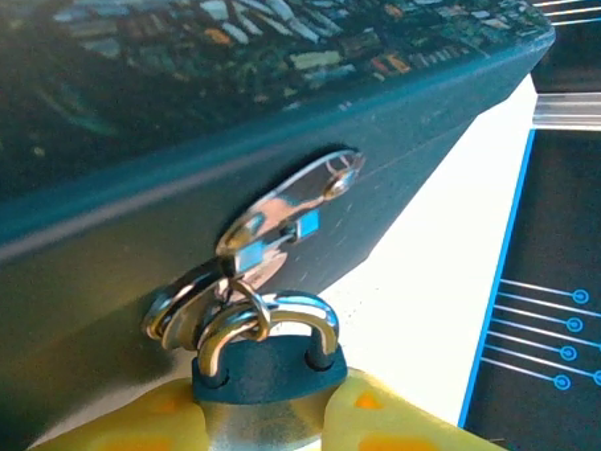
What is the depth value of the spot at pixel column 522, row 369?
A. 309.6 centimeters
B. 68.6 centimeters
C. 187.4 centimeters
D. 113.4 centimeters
B
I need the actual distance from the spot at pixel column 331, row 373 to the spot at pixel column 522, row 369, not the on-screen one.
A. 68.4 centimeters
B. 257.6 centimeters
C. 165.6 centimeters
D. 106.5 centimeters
A
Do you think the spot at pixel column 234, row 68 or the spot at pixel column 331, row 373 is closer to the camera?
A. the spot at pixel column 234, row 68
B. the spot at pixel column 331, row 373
A
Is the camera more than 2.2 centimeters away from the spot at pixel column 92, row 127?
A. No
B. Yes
B
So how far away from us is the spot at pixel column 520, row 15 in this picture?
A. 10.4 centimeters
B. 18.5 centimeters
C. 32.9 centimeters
A
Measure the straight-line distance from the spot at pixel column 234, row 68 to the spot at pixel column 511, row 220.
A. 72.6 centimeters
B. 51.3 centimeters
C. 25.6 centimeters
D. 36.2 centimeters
A
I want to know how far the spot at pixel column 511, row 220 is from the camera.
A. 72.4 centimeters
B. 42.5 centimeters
A
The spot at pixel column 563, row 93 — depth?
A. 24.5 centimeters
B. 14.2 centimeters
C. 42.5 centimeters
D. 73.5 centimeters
D
